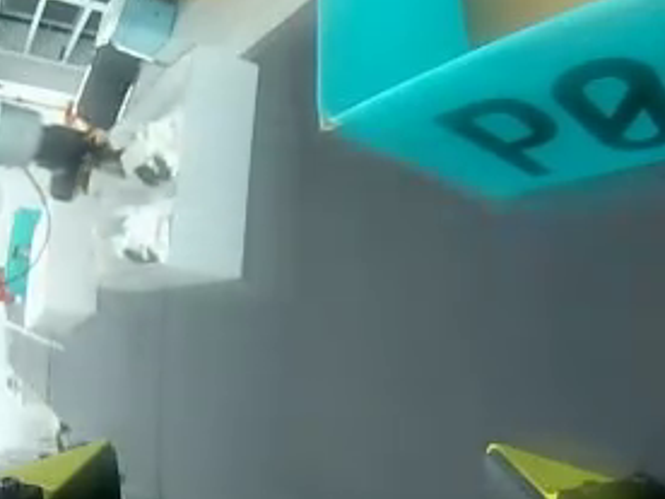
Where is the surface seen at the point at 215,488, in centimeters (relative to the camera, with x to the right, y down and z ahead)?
(-14.9, 30.8, 59.4)

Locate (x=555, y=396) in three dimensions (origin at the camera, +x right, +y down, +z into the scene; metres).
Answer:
(0.141, 0.091, 0.290)

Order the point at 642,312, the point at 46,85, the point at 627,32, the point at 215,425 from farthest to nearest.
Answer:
the point at 46,85, the point at 215,425, the point at 642,312, the point at 627,32

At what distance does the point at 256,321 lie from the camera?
567 mm

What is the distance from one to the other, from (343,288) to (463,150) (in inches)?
8.79

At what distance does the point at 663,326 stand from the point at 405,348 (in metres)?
0.20

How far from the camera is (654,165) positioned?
0.26 metres

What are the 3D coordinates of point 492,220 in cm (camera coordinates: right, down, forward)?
(11.3, -2.1, 34.8)

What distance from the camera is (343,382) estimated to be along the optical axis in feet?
1.45

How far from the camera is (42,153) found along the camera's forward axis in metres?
0.68

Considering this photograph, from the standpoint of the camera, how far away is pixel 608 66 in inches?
6.75

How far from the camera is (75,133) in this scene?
717 mm

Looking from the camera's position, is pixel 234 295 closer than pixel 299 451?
No

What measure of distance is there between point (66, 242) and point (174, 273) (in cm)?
70.0

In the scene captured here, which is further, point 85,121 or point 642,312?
point 85,121

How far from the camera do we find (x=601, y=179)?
0.939 ft

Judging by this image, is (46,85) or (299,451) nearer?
(299,451)

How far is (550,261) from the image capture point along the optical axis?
308mm

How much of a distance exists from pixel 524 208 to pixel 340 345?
0.685 ft

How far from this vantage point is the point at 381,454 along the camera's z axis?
0.39 m

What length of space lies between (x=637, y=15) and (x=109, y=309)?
1114 millimetres

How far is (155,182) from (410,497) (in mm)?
613

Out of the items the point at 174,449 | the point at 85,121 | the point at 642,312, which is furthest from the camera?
the point at 85,121
